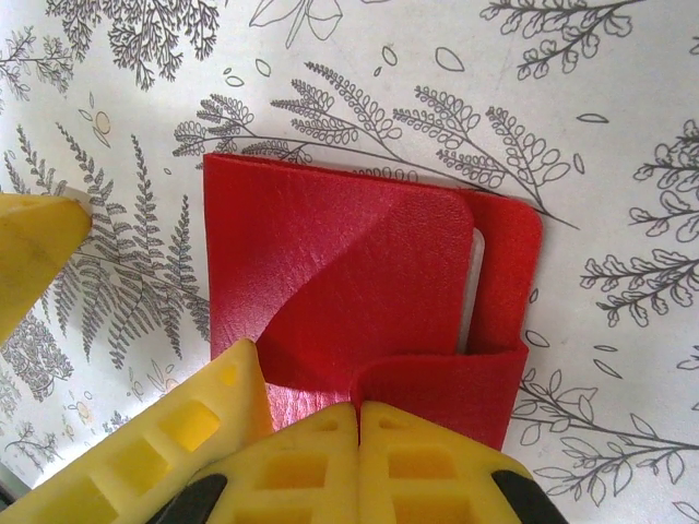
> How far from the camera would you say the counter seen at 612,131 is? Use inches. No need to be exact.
3 in.
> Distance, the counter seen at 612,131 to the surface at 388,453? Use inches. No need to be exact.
3 in.
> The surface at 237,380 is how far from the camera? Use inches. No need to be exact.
4 in.
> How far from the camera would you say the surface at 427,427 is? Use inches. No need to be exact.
3 in.
